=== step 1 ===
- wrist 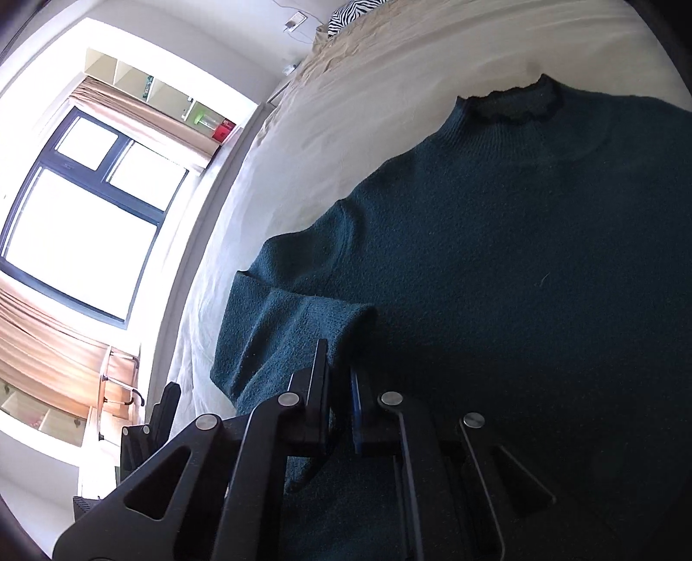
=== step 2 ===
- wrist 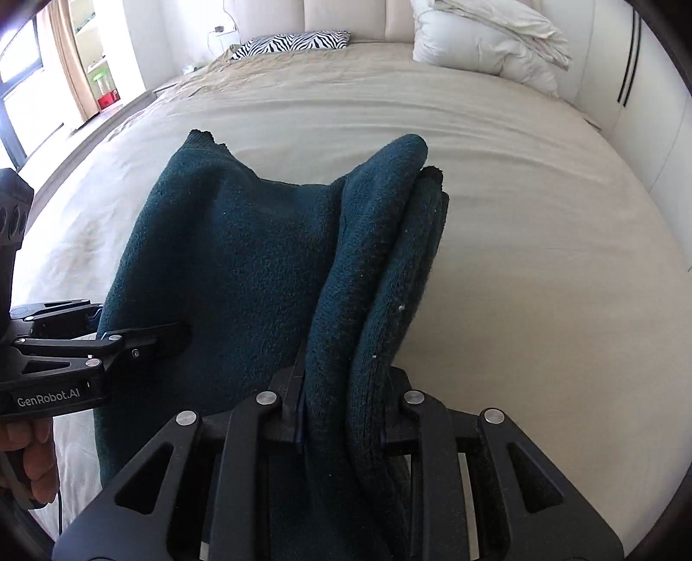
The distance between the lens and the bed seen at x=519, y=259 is 0.244 metres.
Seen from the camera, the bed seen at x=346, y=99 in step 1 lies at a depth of 0.398 metres.
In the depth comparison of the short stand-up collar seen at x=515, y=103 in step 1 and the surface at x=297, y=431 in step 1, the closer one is the surface at x=297, y=431 in step 1.
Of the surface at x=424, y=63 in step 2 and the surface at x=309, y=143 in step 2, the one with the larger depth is the surface at x=424, y=63 in step 2.
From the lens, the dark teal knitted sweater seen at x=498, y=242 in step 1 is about 0.142 metres away.
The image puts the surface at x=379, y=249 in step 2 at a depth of 0.086 metres.
